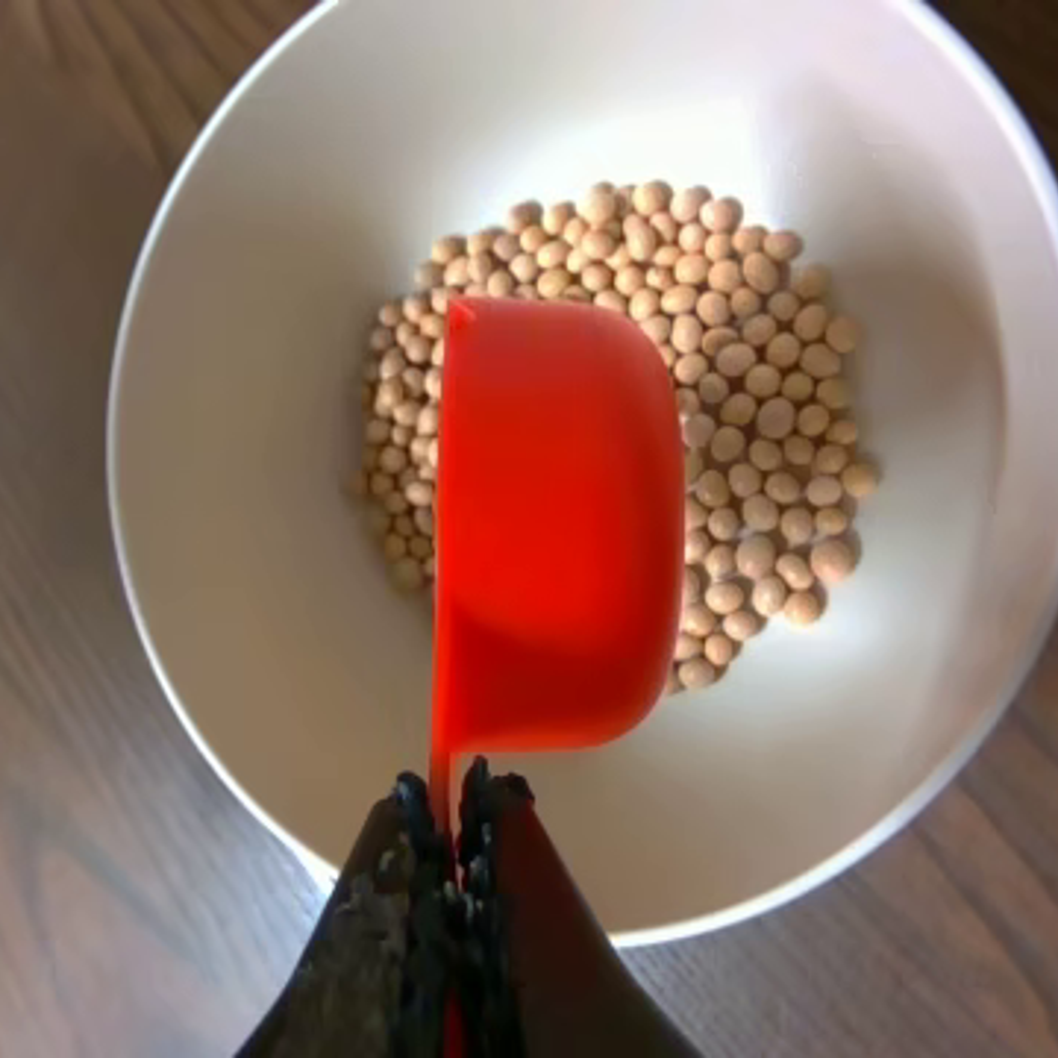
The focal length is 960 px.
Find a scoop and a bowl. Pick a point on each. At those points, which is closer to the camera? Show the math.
Scoop: pixel (559, 421), depth ≈ 9.8 cm
Bowl: pixel (415, 116), depth ≈ 19.4 cm
Comparison: 9.8 < 19.4
Answer: scoop
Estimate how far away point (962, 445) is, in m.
0.16
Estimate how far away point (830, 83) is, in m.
0.15
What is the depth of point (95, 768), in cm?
33.9
